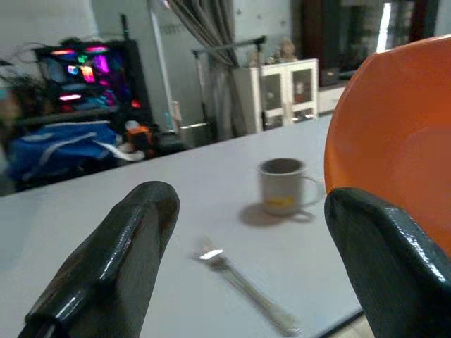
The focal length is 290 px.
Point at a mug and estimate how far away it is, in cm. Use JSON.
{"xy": [284, 185], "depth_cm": 44.5}
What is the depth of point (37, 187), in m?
0.835
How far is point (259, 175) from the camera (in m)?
0.469
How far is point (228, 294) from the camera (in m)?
0.318
